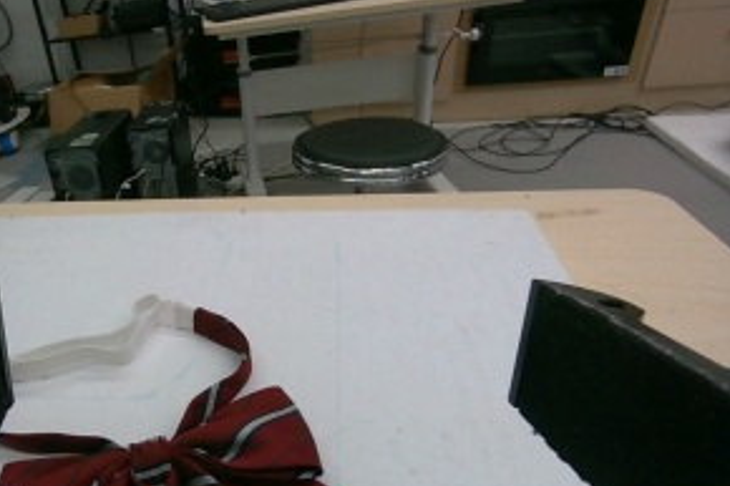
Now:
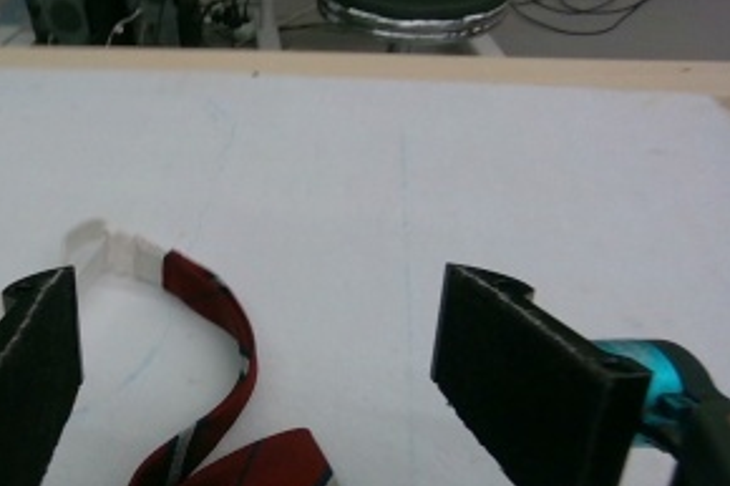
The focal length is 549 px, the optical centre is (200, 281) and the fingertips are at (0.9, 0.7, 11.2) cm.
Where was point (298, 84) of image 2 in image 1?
[272, 216]
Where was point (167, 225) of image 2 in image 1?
[193, 298]
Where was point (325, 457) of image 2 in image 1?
[290, 397]
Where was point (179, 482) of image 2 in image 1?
[214, 411]
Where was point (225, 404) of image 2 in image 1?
[235, 374]
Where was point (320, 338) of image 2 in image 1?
[288, 349]
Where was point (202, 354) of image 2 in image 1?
[220, 363]
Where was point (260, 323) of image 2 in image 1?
[253, 341]
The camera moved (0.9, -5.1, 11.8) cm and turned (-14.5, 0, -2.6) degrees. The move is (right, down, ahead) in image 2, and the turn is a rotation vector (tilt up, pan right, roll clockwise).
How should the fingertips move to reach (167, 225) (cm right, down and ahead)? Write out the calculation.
In image 1: (193, 298)
Lens distortion: small
With the camera's turn undone = (193, 298) rotated by (14.5, 0, 2.6) degrees = (195, 157)
Disparity in y = 157 - 225 = -68 px
Pixels from centre = 157 - 281 = -124 px
Depth = (focal length * move down - pixels from centre * move ahead) / disparity = (549 * (-5.1) - (-124) * 11.8) / (-68) = (-2799.9 - (-1463.2)) / (-68) = -1336.7 / (-68) = 19.7 cm
Right of the camera = (x - centre x) * depth / focal length = (167 - 200) * 19.7 / 549 = -1.2 cm
Down from the camera = (y - centre y) * depth / focal length = (225 - 281) * 19.7 / 549 = -2.0 cm
From the fingertips = (right, down, depth) - fingertips = (-1.2, -2.0, 19.7) - (0.9, 0.7, 11.2) = (-2.1, -2.7, 8.5) cm
Between the fingers? no
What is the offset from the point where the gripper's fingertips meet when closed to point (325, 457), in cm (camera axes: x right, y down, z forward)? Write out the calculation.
In image 1: (290, 397)
Lens distortion: small
With the camera's turn undone = (290, 397) rotated by (14.5, 0, 2.6) degrees = (286, 260)
Disparity in y = 260 - 457 = -197 px
Pixels from centre = 260 - 281 = -21 px
Depth = (focal length * move down - pixels from centre * move ahead) / disparity = (549 * (-5.1) - (-21) * 11.8) / (-197) = (-2799.9 - (-247.8)) / (-197) = -2552.1 / (-197) = 13.0 cm
Right of the camera = (x - centre x) * depth / focal length = (325 - 200) * 13.0 / 549 = 3.0 cm
Down from the camera = (y - centre y) * depth / focal length = (457 - 281) * 13.0 / 549 = 4.2 cm
From the fingertips = (right, down, depth) - fingertips = (3.0, 4.2, 13.0) - (0.9, 0.7, 11.2) = (2.1, 3.5, 1.8) cm
Between the fingers? no
